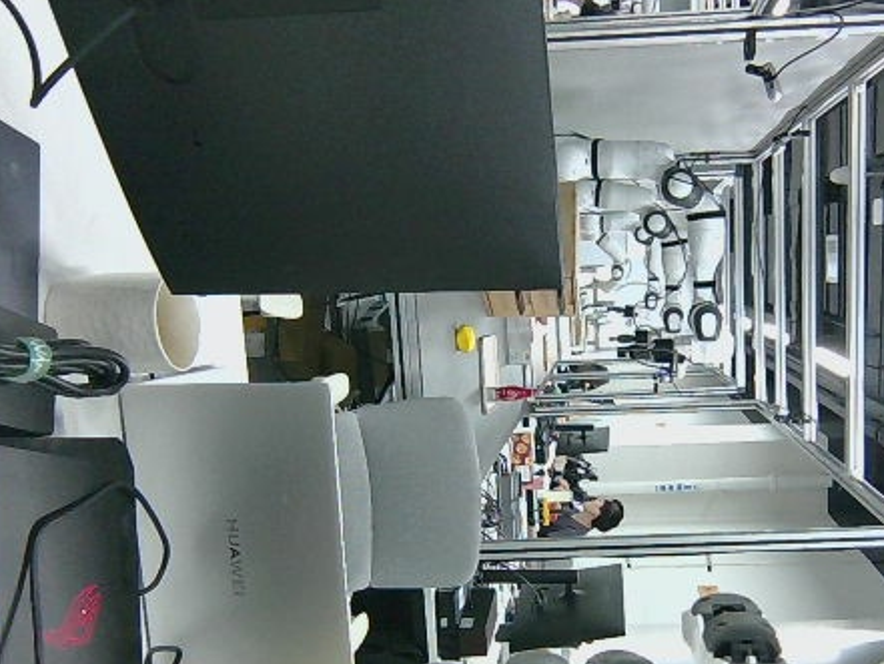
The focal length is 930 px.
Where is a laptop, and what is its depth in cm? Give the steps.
Location: (239, 556)
Edges: (171, 558), (340, 544)
Span in the image = √((340 − 171)² + (558 − 544)²) = 170 px
Actual span ≈ 15.7 cm
Depth = focal length × actual span ÷ span in the image = 930 × 15.7 ÷ 170 = 85.9 cm
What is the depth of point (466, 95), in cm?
62.7
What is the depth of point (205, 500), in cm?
81.1
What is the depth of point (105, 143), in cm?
67.6
